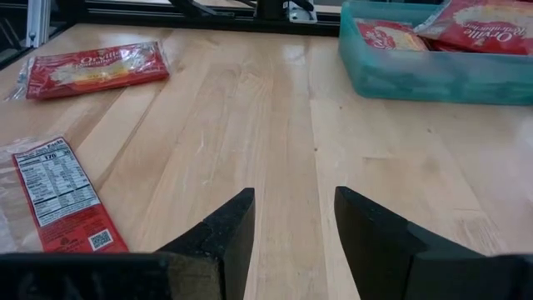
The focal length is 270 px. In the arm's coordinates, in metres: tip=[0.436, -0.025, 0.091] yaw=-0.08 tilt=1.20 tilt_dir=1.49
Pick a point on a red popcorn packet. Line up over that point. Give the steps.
Red popcorn packet: at (71, 74)
Going straight down, the gripper lands at: (280, 291)
Gap right in the image ≈ -0.259 m
Gap up in the image ≈ 0.246 m
Image right, in the arm's axes = (cos(yaw), sin(yaw)) = (cos(-0.08), sin(-0.08)) = (0.997, -0.080)
Image up, in the arm's axes = (-sin(yaw), cos(yaw)) = (0.080, 0.997)
Move = gap right * image right + gap up * image up = -0.259 * (0.997, -0.080) + 0.246 * (0.080, 0.997) = (-0.239, 0.266) m
Target = tip + move = (0.436, -0.025) + (-0.239, 0.266) = (0.197, 0.241) m
Length of the move = sqrt((-0.239)^2 + 0.266^2) = 0.358 m
Lined up to begin with (within 0.02 m)? 0.358 >= 0.02, so no
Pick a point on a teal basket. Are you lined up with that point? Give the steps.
Teal basket: at (393, 74)
Going straight down, the gripper lands at: (280, 291)
Gap right in the image ≈ 0.130 m
Gap up in the image ≈ 0.214 m
Image right, in the arm's axes = (cos(yaw), sin(yaw)) = (cos(-0.08), sin(-0.08)) = (0.997, -0.080)
Image up, in the arm's axes = (-sin(yaw), cos(yaw)) = (0.080, 0.997)
Move = gap right * image right + gap up * image up = 0.130 * (0.997, -0.080) + 0.214 * (0.080, 0.997) = (0.147, 0.203) m
Target = tip + move = (0.436, -0.025) + (0.147, 0.203) = (0.583, 0.178) m
Length of the move = sqrt(0.147^2 + 0.203^2) = 0.251 m
Lined up (within 0.02 m)? 0.251 >= 0.02, so no
